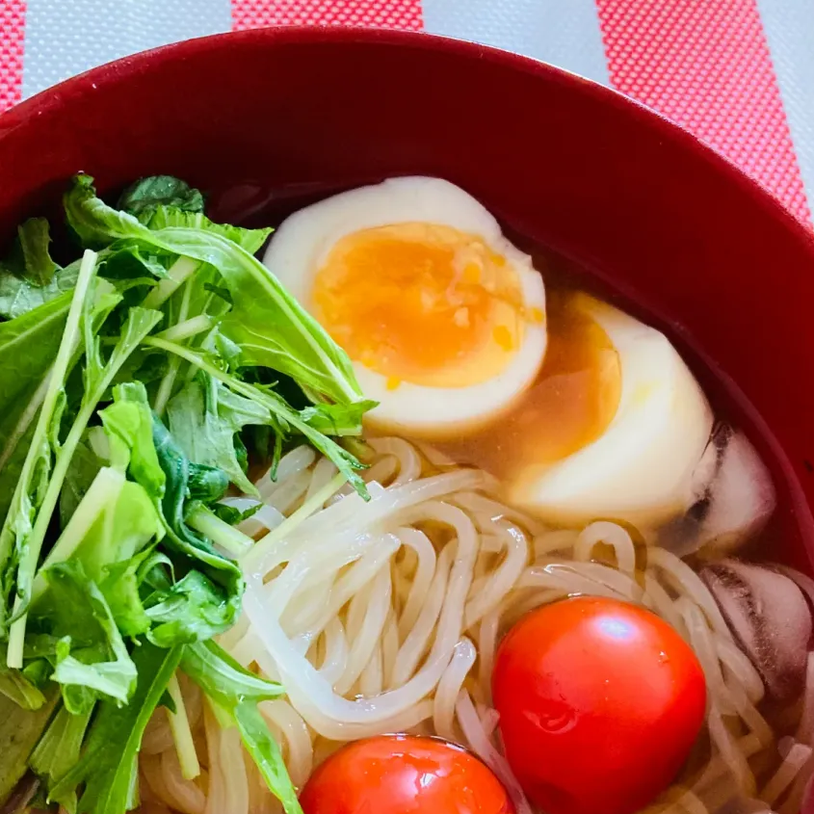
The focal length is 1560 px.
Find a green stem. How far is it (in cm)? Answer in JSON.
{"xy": [36, 449], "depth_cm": 22.1}
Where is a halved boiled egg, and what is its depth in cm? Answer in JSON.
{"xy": [417, 300], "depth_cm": 27.1}
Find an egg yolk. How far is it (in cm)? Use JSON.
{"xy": [423, 303], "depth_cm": 27.1}
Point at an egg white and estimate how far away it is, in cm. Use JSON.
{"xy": [431, 210], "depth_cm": 27.2}
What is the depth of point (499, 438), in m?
0.276
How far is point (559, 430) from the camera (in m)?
0.273
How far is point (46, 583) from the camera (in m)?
0.216
